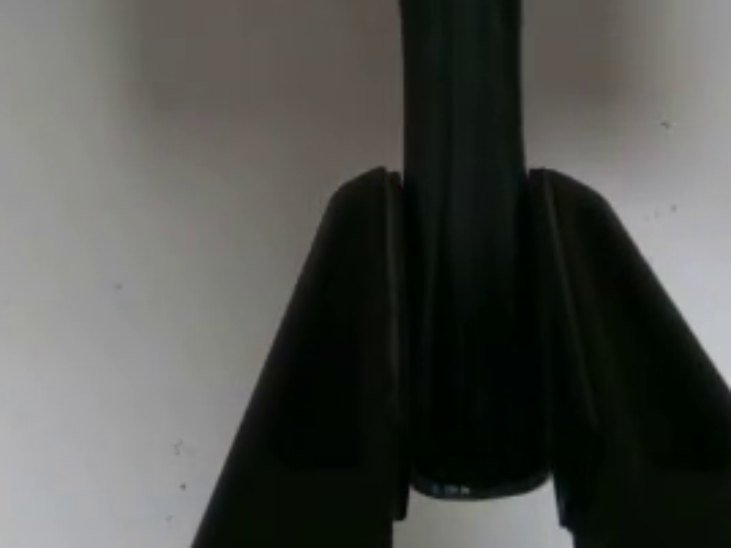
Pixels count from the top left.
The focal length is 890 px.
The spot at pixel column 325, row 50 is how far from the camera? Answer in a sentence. In this image, the depth of the spot at pixel column 325, row 50 is roughly 0.164 meters.
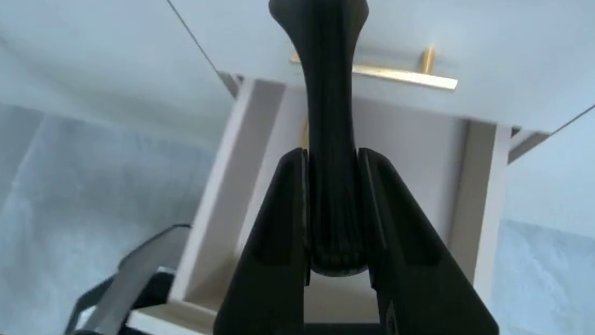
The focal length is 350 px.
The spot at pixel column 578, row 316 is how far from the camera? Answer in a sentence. In this image, the depth of the spot at pixel column 578, row 316 is roughly 0.816 meters.
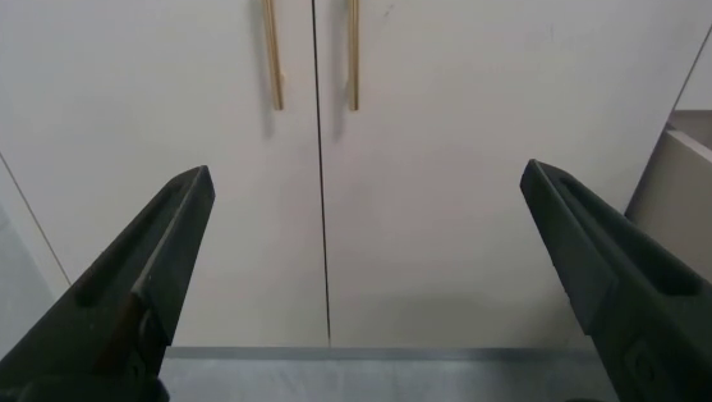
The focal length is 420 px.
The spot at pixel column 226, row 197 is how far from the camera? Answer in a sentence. In this image, the depth of the spot at pixel column 226, row 197 is roughly 0.500 meters.
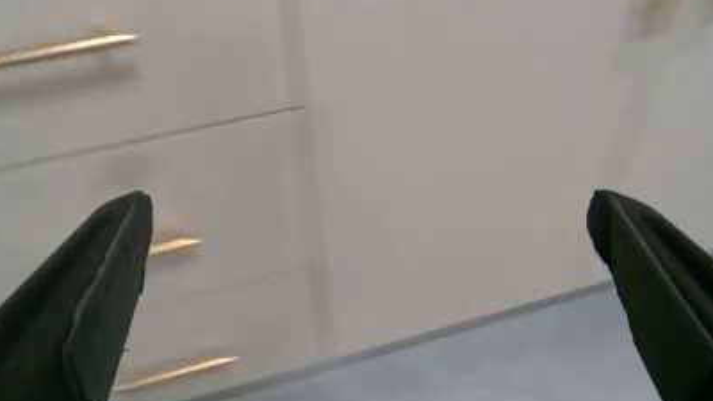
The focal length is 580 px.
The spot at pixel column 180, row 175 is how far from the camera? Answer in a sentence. In this image, the depth of the spot at pixel column 180, row 175 is roughly 0.552 meters.
